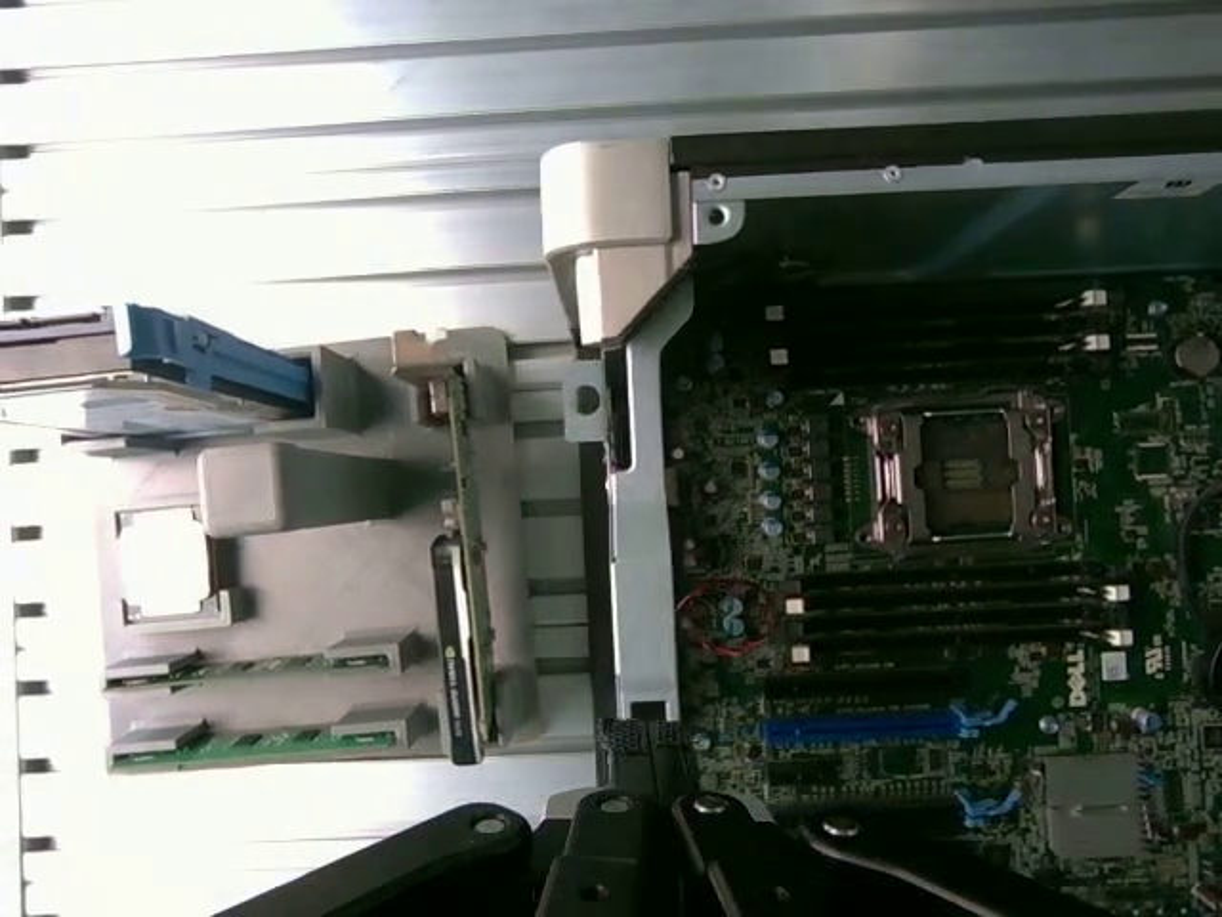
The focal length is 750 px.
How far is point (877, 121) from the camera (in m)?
0.38
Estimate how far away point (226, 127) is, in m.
0.39
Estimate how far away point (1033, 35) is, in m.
0.38
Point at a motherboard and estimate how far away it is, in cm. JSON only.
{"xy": [944, 495], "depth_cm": 35.4}
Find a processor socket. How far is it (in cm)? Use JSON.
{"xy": [961, 463], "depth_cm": 35.4}
